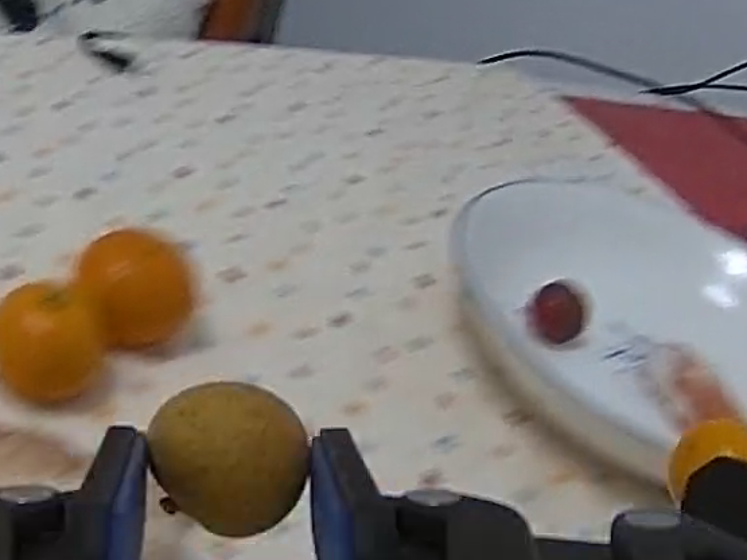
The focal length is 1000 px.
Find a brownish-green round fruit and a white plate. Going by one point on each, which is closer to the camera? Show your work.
Brownish-green round fruit: pixel (226, 448), depth ≈ 15.0 cm
White plate: pixel (660, 272), depth ≈ 46.0 cm
Compare the depths: 15.0 < 46.0
Closer: brownish-green round fruit
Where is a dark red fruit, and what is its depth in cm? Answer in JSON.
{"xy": [555, 310], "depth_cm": 40.0}
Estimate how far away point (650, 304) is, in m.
0.448
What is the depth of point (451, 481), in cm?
32.9
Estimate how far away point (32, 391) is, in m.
0.309
